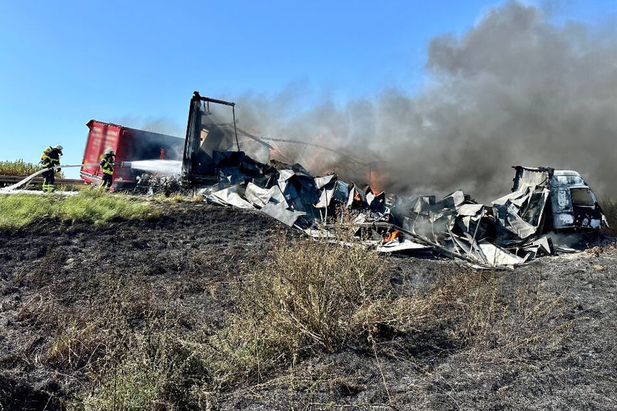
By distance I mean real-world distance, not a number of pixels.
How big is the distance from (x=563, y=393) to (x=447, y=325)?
1.61 metres

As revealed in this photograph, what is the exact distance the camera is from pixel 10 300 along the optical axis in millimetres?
4957

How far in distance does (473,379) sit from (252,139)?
11.7m

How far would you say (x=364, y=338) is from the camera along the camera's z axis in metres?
3.85

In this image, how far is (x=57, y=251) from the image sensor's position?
6562 mm

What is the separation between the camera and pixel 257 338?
340 cm

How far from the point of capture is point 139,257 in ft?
22.0

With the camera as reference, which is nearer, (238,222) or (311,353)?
(311,353)

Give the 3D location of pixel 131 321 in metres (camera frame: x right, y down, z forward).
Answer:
(-1.91, 1.26, 4.44)

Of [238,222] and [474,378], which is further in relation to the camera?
[238,222]

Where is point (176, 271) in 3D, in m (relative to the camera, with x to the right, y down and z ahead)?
(-2.03, 1.01, 6.30)

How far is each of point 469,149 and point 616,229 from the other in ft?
17.3

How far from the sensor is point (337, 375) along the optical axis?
10.1 ft

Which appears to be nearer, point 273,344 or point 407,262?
point 273,344

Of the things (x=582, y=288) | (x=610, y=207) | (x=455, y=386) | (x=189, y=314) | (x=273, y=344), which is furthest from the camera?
(x=610, y=207)

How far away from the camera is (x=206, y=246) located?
763 cm

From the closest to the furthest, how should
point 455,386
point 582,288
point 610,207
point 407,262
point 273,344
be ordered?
point 455,386, point 273,344, point 582,288, point 407,262, point 610,207

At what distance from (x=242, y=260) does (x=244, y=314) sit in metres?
2.84

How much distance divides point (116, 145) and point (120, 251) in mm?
8305

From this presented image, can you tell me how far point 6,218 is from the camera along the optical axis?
7473 mm

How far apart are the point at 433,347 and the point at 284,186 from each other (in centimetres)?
690

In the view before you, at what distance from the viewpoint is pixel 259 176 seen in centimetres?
1120

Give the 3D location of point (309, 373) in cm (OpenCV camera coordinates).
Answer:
(1, 125, 307)
